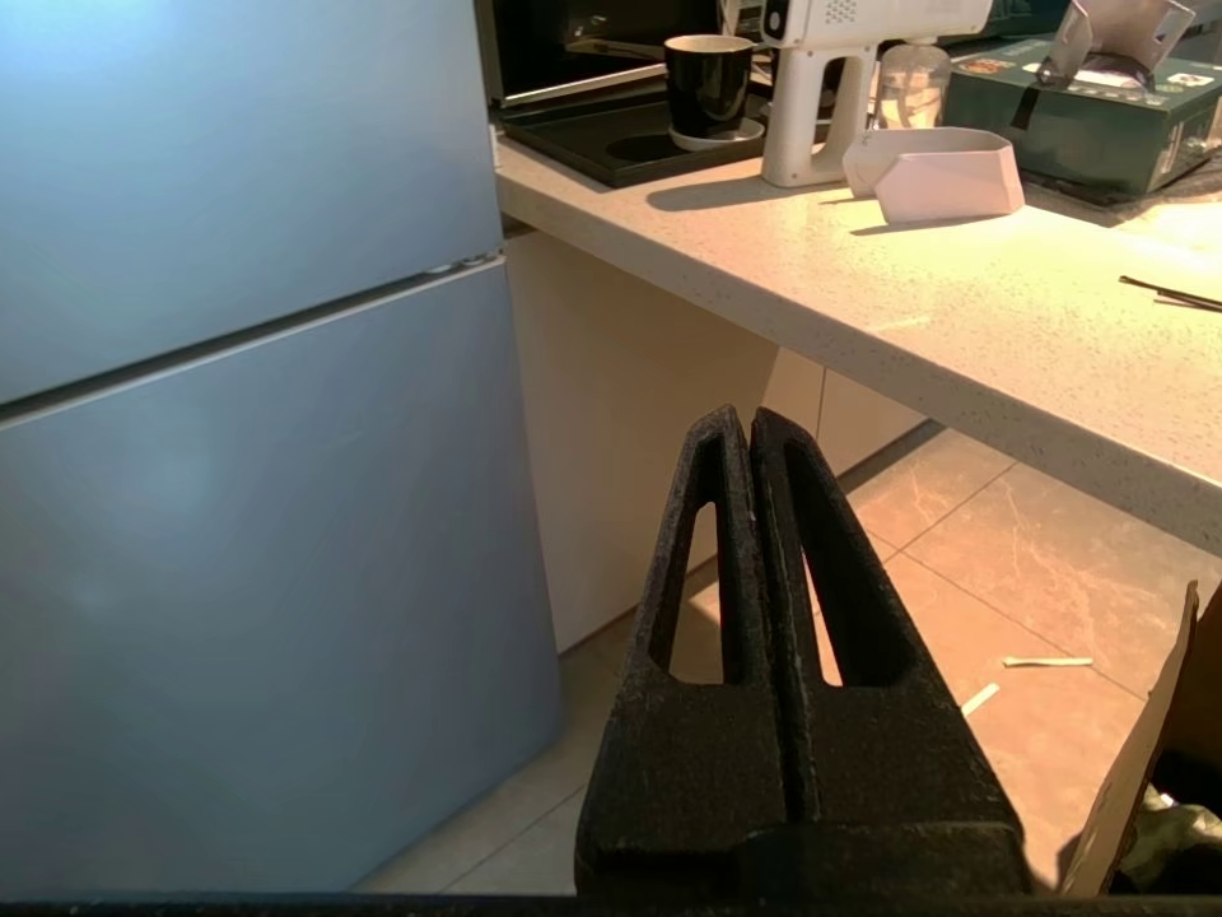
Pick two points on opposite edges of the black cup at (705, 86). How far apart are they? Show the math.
Physical size ~ 8.0 cm
Edge pixels: (668, 86), (746, 86)
Apparent size = 746 - 668 = 78 px
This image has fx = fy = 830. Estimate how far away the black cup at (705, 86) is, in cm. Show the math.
Depth = focal length * physical size / apparent size = 830 * 8.0 / 78 = 85.1 cm
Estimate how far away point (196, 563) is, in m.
0.734
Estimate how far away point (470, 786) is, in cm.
115.7
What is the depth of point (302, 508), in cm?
78.2
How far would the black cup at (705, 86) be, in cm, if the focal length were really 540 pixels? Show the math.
Depth = focal length * physical size / apparent size = 540 * 8.0 / 78 = 55.4 cm
